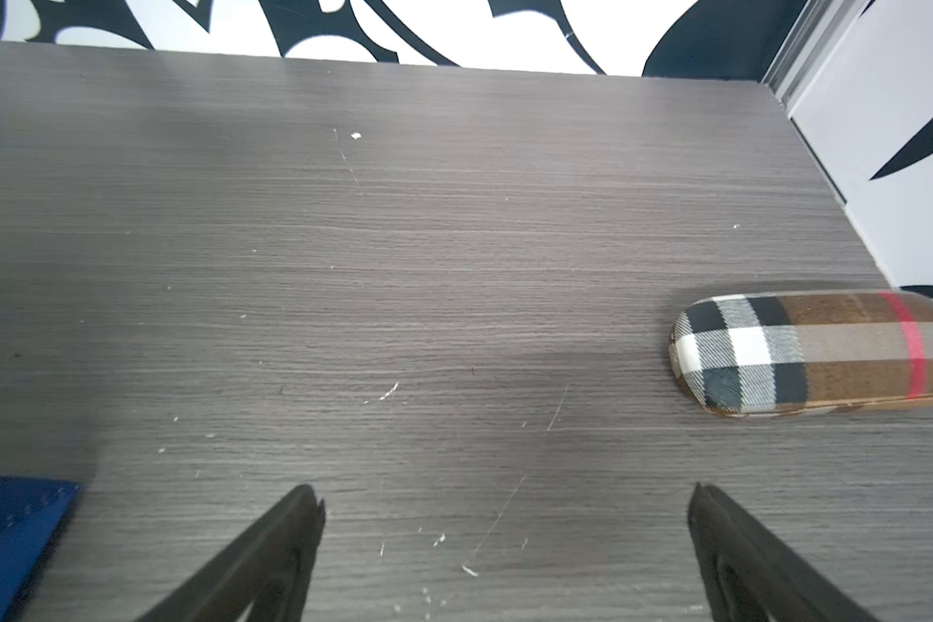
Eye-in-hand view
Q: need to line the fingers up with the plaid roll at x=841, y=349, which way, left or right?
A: right
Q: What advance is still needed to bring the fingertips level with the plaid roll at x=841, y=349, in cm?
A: 9.2
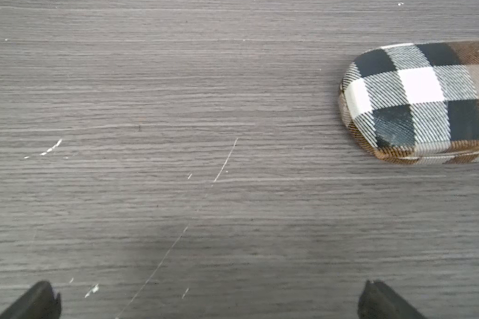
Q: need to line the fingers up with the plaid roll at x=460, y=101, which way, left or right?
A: right
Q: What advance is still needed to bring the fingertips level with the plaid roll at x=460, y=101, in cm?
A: 7.4
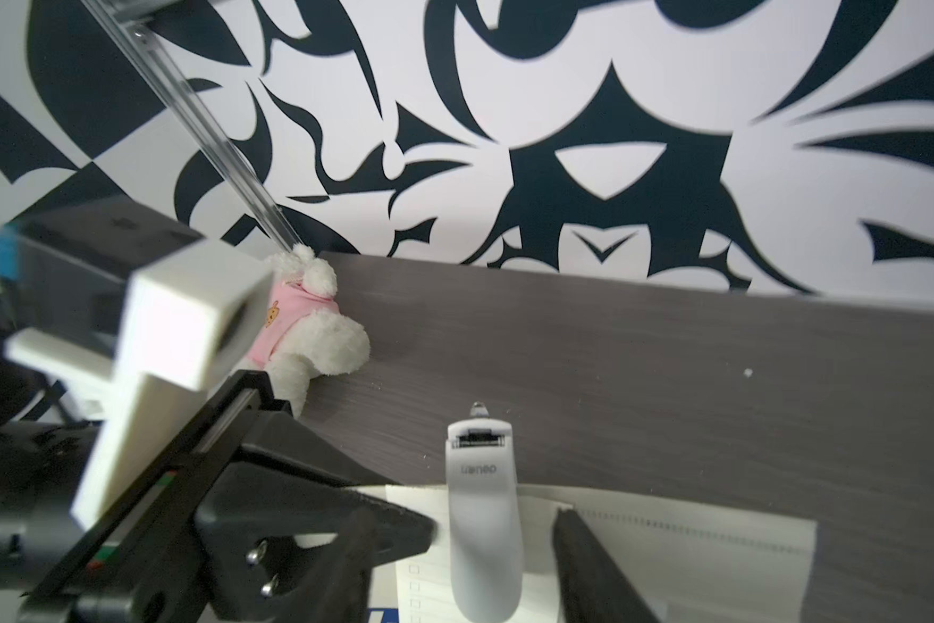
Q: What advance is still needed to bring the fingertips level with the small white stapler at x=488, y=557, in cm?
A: 0.5
